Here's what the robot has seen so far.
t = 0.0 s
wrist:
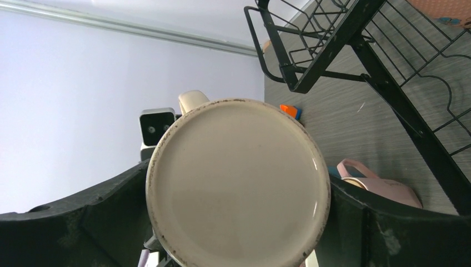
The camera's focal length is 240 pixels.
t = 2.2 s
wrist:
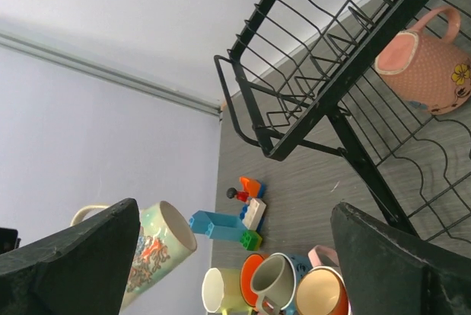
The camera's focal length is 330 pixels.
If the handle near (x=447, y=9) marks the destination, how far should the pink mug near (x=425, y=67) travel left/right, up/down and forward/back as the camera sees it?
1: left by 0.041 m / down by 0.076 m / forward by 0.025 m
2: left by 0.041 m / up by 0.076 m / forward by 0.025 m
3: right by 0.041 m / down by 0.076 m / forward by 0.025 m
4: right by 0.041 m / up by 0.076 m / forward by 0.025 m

4

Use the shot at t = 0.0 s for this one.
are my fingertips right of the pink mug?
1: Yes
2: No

2

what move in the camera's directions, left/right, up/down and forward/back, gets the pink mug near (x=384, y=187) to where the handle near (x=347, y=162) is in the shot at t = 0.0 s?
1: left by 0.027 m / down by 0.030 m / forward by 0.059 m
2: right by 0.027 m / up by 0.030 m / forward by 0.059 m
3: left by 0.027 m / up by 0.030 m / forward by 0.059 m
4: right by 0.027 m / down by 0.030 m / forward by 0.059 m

3

